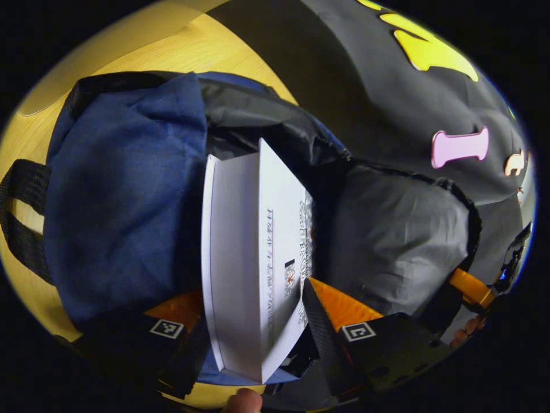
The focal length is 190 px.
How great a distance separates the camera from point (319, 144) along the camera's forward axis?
0.502 ft

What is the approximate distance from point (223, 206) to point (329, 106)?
0.442 m

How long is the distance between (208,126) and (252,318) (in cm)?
13.3

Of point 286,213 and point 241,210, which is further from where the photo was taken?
point 286,213

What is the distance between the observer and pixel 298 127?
139 mm

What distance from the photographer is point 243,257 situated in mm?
75

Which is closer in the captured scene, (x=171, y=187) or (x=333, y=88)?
(x=171, y=187)

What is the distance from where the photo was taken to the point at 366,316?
7.4 centimetres

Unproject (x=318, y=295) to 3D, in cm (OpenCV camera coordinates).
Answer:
(3.0, 6.9, 10.8)

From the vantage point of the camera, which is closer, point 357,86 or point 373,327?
point 373,327

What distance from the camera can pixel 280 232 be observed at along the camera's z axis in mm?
96

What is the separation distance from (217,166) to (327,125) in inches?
18.04

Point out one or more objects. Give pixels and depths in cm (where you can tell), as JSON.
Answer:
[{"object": "white book", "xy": [249, 257], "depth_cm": 7.4}, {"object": "blue schoolbag", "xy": [122, 189], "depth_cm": 6.6}, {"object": "wooden table", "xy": [37, 132]}]

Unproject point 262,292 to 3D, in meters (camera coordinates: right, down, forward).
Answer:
(-0.005, 0.044, 0.073)

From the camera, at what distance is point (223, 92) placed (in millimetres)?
101

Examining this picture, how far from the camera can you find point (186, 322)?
0.210 feet

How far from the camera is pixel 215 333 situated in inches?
2.82

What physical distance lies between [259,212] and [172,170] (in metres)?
0.059
